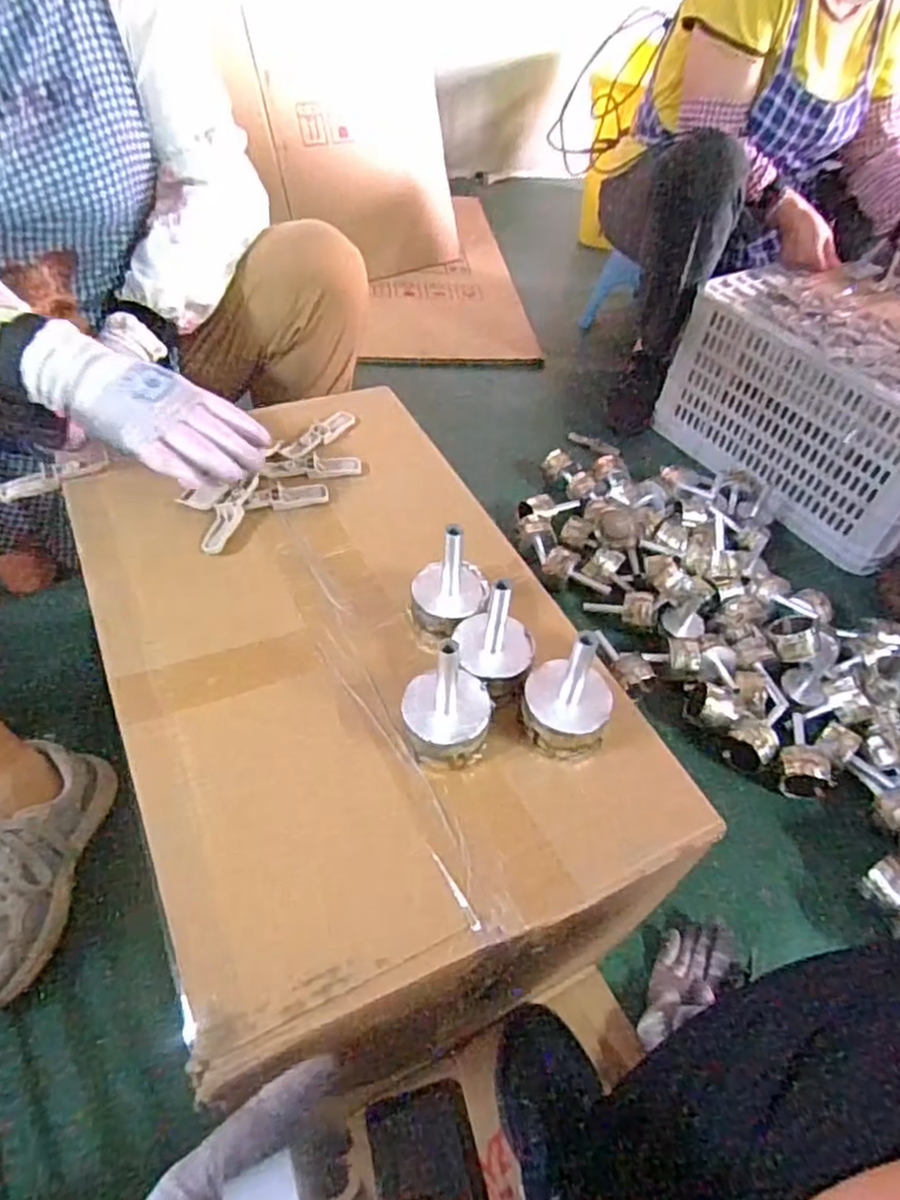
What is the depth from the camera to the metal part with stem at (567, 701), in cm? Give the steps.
Edges: (580, 633), (580, 754)
Physical size parallel to the image plane ≈ 8.4 cm
Size in pixels = 754 - 633 = 121 px
Focal length ≈ 700 px
Depth = focal length * physical size / size in pixels = 700 * 8.4 / 121 = 48.6 cm
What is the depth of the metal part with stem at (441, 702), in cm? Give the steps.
Edges: (450, 639), (450, 765)
Physical size parallel to the image plane ≈ 8.5 cm
Size in pixels = 765 - 639 = 126 px
Depth = focal length * physical size / size in pixels = 700 * 8.5 / 126 = 47.2 cm
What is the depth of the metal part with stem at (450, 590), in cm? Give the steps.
Edges: (445, 531), (485, 609)
Physical size parallel to the image plane ≈ 6.9 cm
Size in pixels = sqrt((485 - 445)^2 + (609 - 531)^2) = 88 px
Depth = focal length * physical size / size in pixels = 700 * 6.9 / 88 = 54.9 cm
